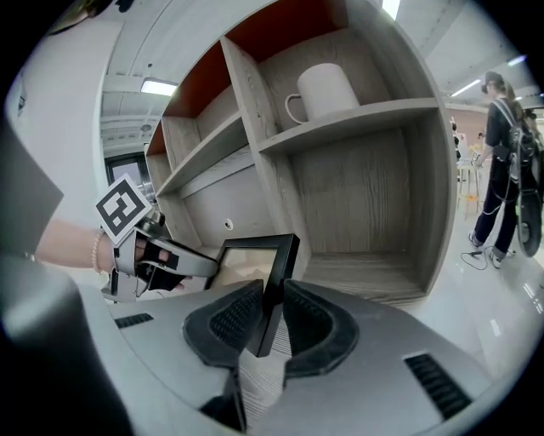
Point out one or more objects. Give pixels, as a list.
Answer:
- mug [321,92]
- person [504,178]

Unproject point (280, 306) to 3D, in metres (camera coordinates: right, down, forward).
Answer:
(0.007, 0.082, 0.104)

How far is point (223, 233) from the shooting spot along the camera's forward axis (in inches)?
21.05

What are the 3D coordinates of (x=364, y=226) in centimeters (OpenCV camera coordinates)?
(21.3, 2.4, 26.4)

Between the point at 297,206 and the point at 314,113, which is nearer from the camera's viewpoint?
the point at 314,113

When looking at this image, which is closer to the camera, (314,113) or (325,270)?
(314,113)

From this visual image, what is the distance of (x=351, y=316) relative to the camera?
1.96 inches

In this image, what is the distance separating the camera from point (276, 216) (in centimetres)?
20.7

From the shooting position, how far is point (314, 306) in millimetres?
69

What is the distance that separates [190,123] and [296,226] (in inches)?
20.31

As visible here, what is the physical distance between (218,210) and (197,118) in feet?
1.220

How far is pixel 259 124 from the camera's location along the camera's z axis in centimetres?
18.7

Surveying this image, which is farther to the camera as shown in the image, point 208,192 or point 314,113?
point 208,192

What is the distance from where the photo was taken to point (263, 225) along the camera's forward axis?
0.411 metres

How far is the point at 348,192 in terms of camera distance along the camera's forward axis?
0.257 meters

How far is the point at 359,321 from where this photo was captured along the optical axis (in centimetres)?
4.4

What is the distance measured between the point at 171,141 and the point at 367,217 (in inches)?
23.44
